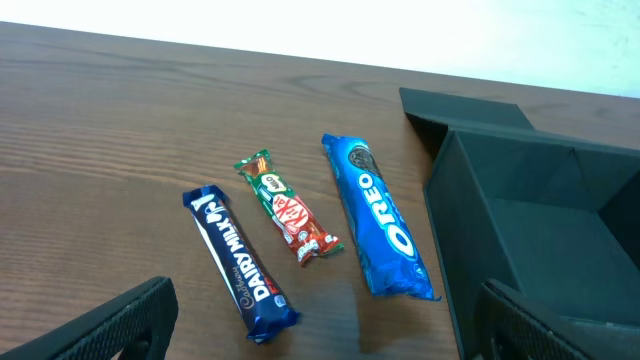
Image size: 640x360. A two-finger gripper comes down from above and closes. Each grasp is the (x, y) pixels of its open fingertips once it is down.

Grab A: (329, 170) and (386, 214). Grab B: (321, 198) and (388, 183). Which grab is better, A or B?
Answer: B

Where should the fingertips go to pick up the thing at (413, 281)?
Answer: [[318, 189], [400, 207]]

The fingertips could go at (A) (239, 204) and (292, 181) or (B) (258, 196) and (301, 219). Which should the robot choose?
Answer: A

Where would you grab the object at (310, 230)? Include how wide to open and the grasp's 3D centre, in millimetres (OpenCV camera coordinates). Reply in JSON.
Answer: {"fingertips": [[248, 206], [304, 200]], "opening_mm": 54, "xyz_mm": [-43, 22, 307]}

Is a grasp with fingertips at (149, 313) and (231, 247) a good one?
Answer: No

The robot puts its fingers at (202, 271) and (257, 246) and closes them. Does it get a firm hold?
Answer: Yes

